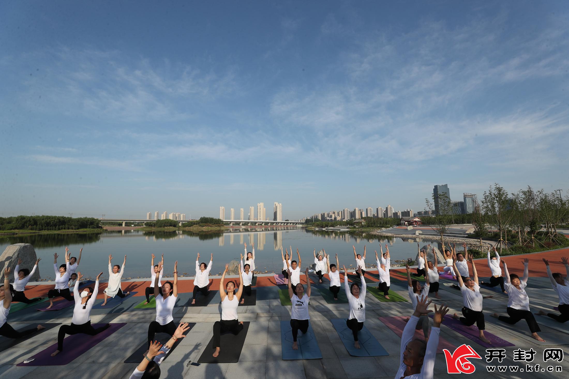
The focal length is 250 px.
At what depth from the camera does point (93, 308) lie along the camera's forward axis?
9.07m

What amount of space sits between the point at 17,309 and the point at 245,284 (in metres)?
8.31

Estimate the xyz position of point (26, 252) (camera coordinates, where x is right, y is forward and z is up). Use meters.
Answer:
(-15.00, 14.44, -3.64)

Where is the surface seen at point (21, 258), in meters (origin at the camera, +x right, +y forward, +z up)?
(-14.86, 14.01, -3.91)

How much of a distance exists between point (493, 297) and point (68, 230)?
344ft

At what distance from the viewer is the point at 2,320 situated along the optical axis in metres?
5.96

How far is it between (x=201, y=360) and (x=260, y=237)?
56764mm

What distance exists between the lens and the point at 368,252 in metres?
31.0

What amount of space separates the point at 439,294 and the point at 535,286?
4.87 meters

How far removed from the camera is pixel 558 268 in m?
14.9

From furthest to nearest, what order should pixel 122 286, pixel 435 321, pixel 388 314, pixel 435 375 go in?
pixel 122 286 > pixel 388 314 > pixel 435 375 > pixel 435 321

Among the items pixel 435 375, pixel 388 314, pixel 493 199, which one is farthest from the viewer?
pixel 493 199

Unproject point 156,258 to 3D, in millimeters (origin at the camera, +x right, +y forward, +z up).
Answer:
(-13398, 26047, -7276)

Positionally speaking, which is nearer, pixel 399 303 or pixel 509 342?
pixel 509 342

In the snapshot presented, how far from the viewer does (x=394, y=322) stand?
7.47 meters

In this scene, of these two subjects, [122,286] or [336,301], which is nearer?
[336,301]

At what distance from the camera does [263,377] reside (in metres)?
4.87

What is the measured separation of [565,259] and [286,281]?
31.8ft

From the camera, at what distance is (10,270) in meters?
13.0

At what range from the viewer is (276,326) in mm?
7242

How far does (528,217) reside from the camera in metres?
25.4

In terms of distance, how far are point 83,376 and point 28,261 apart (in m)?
14.4
